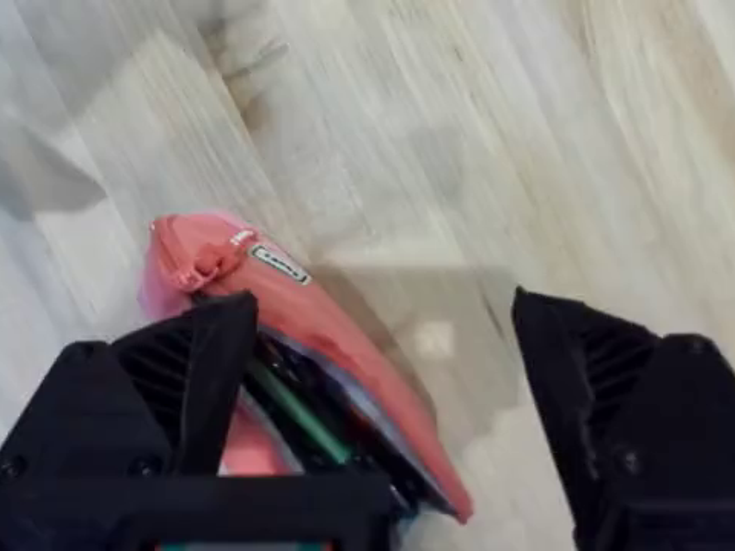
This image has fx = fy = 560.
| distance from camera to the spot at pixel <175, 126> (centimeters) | 34.8 |
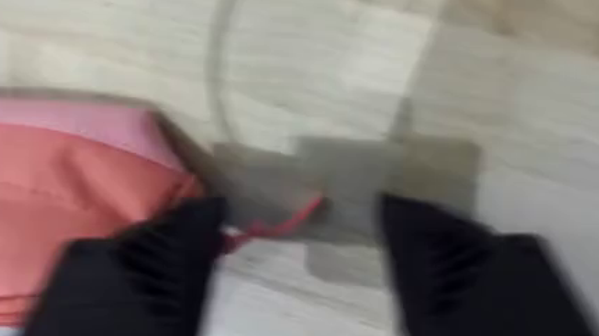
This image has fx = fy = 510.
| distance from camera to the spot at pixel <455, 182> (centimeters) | 19.9 |
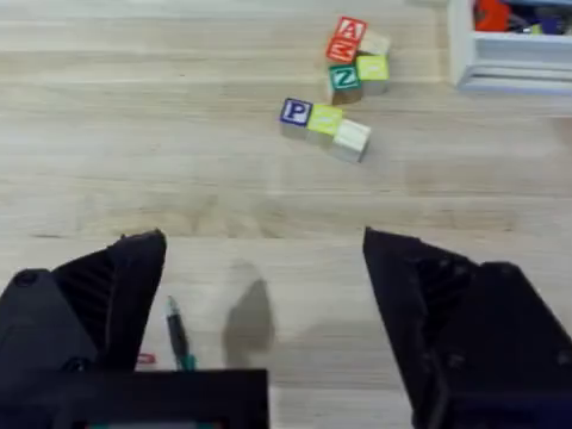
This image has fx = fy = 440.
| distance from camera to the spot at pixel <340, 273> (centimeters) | 42.1 |
